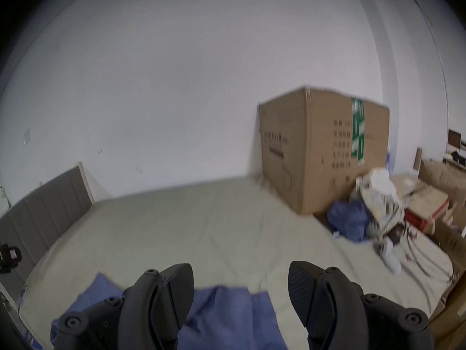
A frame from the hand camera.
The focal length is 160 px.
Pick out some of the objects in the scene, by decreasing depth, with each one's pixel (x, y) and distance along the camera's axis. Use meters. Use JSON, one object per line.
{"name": "large cardboard box", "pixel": [316, 143], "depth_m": 0.508}
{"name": "blue cloth", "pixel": [351, 219], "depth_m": 0.476}

